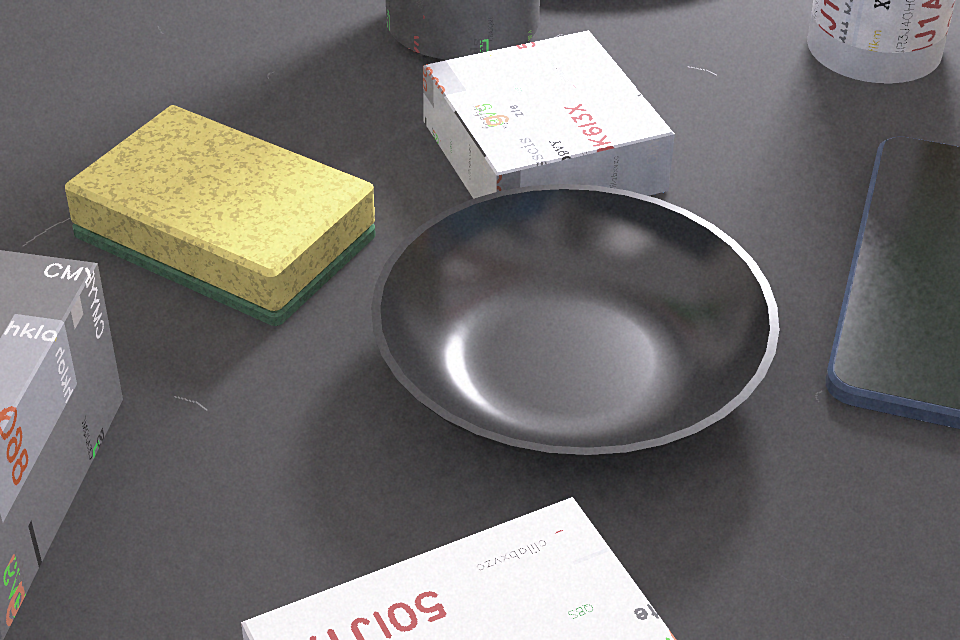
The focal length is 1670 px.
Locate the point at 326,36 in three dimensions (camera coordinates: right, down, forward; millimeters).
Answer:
(-66, -122, 717)

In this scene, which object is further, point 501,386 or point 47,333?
point 501,386

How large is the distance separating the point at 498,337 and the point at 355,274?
0.208ft

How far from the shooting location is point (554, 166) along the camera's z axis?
0.606m

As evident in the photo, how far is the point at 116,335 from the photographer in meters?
0.574

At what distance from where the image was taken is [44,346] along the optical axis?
0.481 meters

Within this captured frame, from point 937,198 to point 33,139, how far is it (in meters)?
0.350

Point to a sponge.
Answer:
(223, 213)

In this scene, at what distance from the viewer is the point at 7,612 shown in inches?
18.76

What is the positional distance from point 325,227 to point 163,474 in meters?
0.108

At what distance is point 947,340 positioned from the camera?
0.564m

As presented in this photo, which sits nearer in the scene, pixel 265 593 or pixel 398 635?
pixel 398 635

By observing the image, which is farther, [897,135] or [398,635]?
[897,135]

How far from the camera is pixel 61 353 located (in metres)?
0.491

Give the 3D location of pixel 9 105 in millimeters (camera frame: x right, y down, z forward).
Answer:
(-191, -87, 676)

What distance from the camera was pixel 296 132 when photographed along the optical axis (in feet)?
2.178

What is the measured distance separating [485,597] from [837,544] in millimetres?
161

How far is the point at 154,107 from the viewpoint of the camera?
0.676 m
